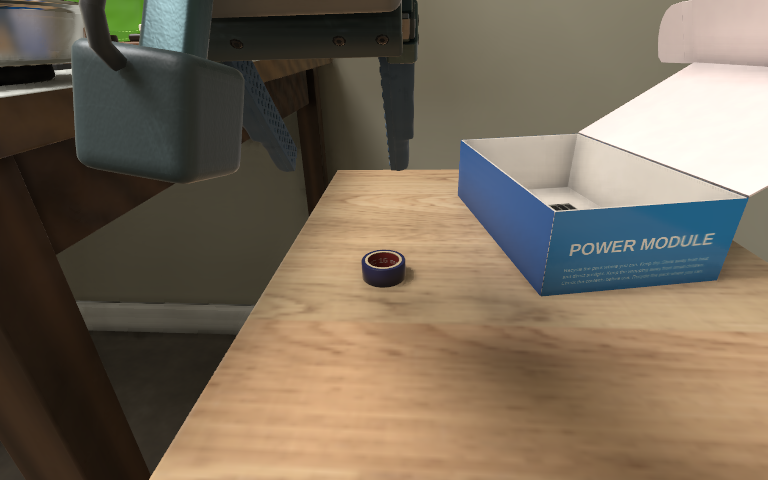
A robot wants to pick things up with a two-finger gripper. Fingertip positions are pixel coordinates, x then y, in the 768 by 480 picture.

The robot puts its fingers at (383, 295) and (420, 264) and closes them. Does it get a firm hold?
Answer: No

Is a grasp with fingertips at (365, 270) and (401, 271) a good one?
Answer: No

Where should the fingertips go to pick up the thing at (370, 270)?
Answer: [[348, 274], [417, 272]]

